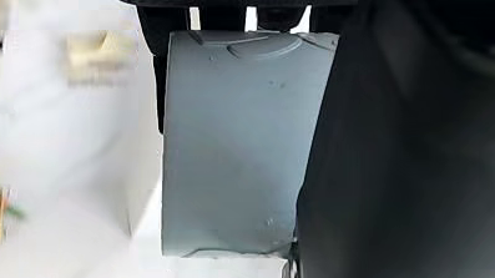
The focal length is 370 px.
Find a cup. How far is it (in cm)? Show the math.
Position in the image: (236, 146)
Opposite edges: (241, 254), (252, 32)
Apparent size = √((252 - 241)² + (254 - 32)²) = 222 px
Actual size ≈ 6.4 cm
Depth = focal length × actual size / apparent size = 370 × 6.4 / 222 = 10.7 cm
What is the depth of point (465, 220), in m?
0.047
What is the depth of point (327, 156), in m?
0.067
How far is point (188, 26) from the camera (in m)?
0.126
